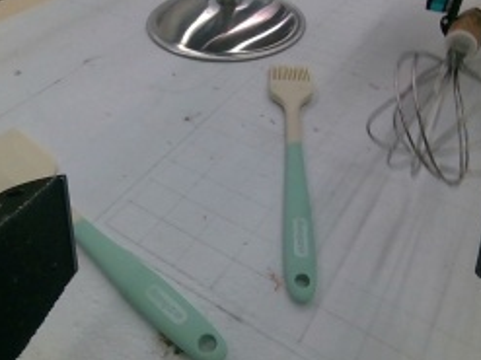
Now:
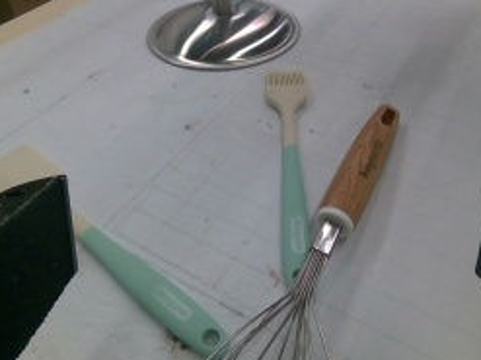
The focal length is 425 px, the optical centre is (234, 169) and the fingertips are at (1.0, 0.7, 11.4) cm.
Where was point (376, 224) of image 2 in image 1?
[381, 229]
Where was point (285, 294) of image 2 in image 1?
[286, 300]
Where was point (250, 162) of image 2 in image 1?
[251, 158]
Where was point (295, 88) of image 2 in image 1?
[299, 84]
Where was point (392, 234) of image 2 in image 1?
[396, 240]
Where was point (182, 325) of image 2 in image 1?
[176, 329]
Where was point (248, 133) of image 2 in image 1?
[249, 128]
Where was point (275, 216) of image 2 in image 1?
[277, 217]
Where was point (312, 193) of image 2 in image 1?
[316, 194]
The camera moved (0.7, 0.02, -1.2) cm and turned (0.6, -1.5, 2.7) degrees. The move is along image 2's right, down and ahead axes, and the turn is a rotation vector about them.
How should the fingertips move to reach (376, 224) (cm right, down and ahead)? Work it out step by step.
Same point in image 1: (381, 229)
Lens distortion: small
With the camera's turn undone = (381, 229) rotated by (-0.6, 1.5, -2.7) degrees = (397, 227)
Shift in x = 397 - 376 = 21 px
Pixels from centre = 397 - 234 = 163 px
Depth = (focal length * move right - pixels from centre * move ahead) / shift = (425 * 0.7 - 163 * (-1.2)) / 21 = (297.5 - (-195.6)) / 21 = 493.1 / 21 = 23.5 cm
Right of the camera = (x - centre x) * depth / focal length = (376 - 234) * 23.5 / 425 = 7.9 cm
Down from the camera = (y - centre y) * depth / focal length = (224 - 169) * 23.5 / 425 = 3.0 cm
From the fingertips = (right, down, depth) - fingertips = (7.9, 3.0, 23.5) - (1.0, 0.7, 11.4) = (6.9, 2.3, 12.1) cm
Between the fingers? no
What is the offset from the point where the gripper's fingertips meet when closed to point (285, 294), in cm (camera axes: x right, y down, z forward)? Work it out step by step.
Same point in image 1: (286, 300)
Lens distortion: small
With the camera's turn undone = (286, 300) rotated by (-0.6, 1.5, -2.7) degrees = (304, 303)
Shift in x = 304 - 285 = 19 px
Pixels from centre = 304 - 234 = 70 px
Depth = (focal length * move right - pixels from centre * move ahead) / shift = (425 * 0.7 - 70 * (-1.2)) / 19 = (297.5 - (-84)) / 19 = 381.5 / 19 = 20.1 cm
Right of the camera = (x - centre x) * depth / focal length = (285 - 234) * 20.1 / 425 = 2.4 cm
Down from the camera = (y - centre y) * depth / focal length = (294 - 169) * 20.1 / 425 = 5.9 cm
From the fingertips = (right, down, depth) - fingertips = (2.4, 5.9, 20.1) - (1.0, 0.7, 11.4) = (1.4, 5.2, 8.7) cm
Between the fingers? no
